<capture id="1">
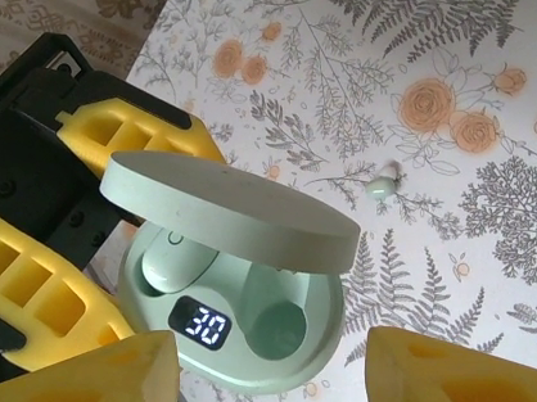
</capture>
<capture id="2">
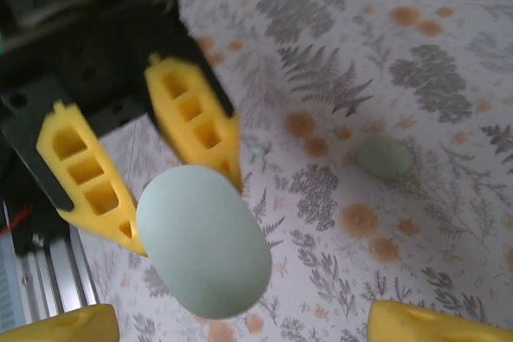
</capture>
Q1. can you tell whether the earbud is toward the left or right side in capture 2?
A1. right

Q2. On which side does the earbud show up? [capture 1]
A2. left

